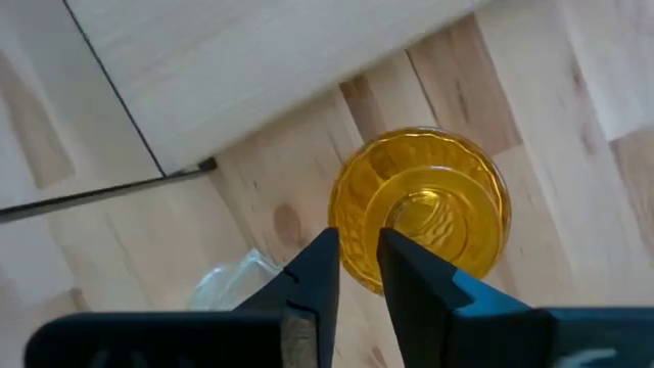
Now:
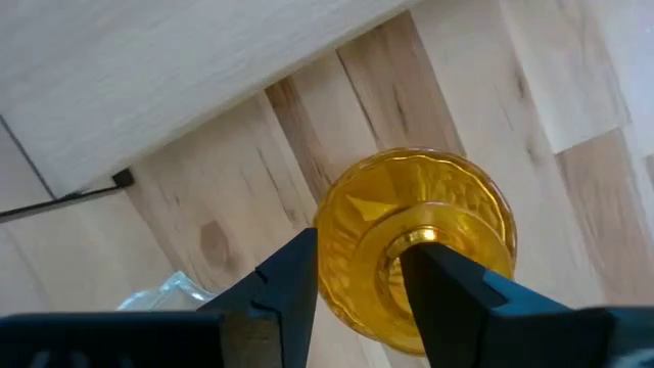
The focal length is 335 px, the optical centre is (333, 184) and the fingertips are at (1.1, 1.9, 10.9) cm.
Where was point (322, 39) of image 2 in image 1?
[392, 42]
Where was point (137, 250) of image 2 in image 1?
[217, 229]
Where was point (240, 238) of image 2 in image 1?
[311, 218]
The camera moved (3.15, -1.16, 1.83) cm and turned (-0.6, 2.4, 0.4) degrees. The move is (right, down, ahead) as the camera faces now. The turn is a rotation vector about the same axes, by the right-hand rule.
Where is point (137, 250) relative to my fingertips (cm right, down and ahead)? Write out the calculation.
Match in image 1: (217, 229)
Lens distortion: small
Corrected for the turn = (217, 229) rotated by (0.6, -2.4, -0.4) degrees = (202, 227)
Disparity in x = 202 - 137 = 65 px
Pixels from centre = 202 - 333 = -131 px
Depth = (focal length * move right - pixels from centre * move ahead) / disparity = (335 * 3.15 - (-131) * 1.83) / 65 = (1055.25 - (-239.73)) / 65 = 1294.98 / 65 = 19.9 cm
Right of the camera = (x - centre x) * depth / focal length = (137 - 333) * 19.9 / 335 = -11.6 cm
Down from the camera = (y - centre y) * depth / focal length = (250 - 184) * 19.9 / 335 = 3.9 cm
From the fingertips = (right, down, depth) - fingertips = (-11.6, 3.9, 19.9) - (1.1, 1.9, 10.9) = (-12.7, 2.0, 9.0) cm
Would closing now pinch that exact spot? no
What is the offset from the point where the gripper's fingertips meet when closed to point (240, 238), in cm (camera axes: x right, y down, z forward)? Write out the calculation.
Match in image 1: (311, 218)
Lens distortion: small
Corrected for the turn = (311, 218) rotated by (0.6, -2.4, -0.4) degrees = (297, 215)
Disparity in x = 297 - 240 = 57 px
Pixels from centre = 297 - 333 = -36 px
Depth = (focal length * move right - pixels from centre * move ahead) / disparity = (335 * 3.15 - (-36) * 1.83) / 57 = (1055.25 - (-65.88)) / 57 = 1121.13 / 57 = 19.7 cm
Right of the camera = (x - centre x) * depth / focal length = (240 - 333) * 19.7 / 335 = -5.5 cm
Down from the camera = (y - centre y) * depth / focal length = (238 - 184) * 19.7 / 335 = 3.2 cm
From the fingertips = (right, down, depth) - fingertips = (-5.5, 3.2, 19.7) - (1.1, 1.9, 10.9) = (-6.6, 1.3, 8.8) cm
Would closing now pinch that exact spot? no
